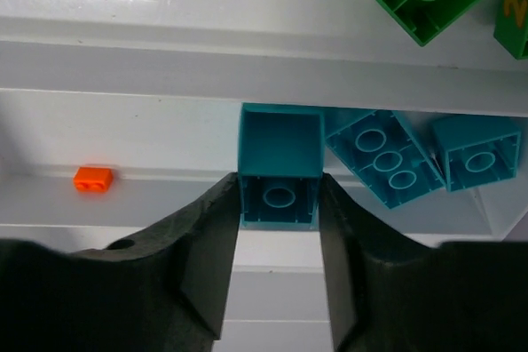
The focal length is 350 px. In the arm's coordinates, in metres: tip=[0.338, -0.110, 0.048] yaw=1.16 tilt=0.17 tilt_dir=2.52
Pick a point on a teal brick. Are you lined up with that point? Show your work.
Teal brick: pixel (279, 148)
Going straight down, the gripper lands at: (278, 180)
Error right in the picture ≈ 0.001 m
Error up in the picture ≈ 0.021 m
Picture right, in the arm's axes = (cos(yaw), sin(yaw)) = (cos(1.16), sin(1.16)) = (0.399, 0.917)
Picture up, in the arm's axes = (-sin(yaw), cos(yaw)) = (-0.917, 0.399)
Move = error right × picture right + error up × picture up = 0.001 × (0.399, 0.917) + 0.021 × (-0.917, 0.399) = (-0.019, 0.009) m
Target = tip + move = (0.338, -0.110) + (-0.019, 0.009) = (0.319, -0.101) m
Length of the move = √((-0.019)² + 0.009²) = 0.021 m
Lined up (within 0.02 m)? 0.021 ≥ 0.02, so no
